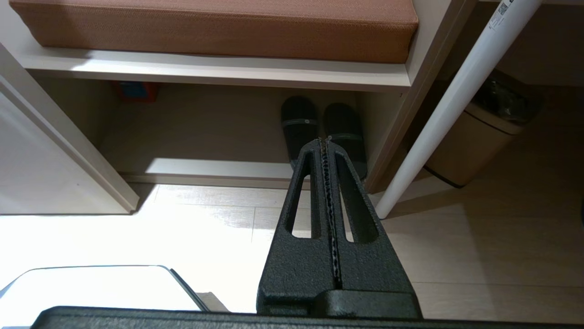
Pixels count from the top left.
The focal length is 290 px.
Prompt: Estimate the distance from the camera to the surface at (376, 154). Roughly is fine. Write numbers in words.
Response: seventy-four centimetres

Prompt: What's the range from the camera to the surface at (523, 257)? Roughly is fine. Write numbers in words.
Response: eighty centimetres

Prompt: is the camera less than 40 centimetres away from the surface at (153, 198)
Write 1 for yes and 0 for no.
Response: 0

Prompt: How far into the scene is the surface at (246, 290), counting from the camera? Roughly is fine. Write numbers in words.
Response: seventy-four centimetres

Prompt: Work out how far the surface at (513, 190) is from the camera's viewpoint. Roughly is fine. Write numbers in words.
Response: ninety-one centimetres

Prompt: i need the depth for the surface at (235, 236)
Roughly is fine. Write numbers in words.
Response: eighty-one centimetres

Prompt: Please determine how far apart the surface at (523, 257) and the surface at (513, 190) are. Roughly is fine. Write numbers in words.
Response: twenty-one centimetres

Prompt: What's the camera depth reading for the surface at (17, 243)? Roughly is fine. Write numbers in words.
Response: seventy-eight centimetres

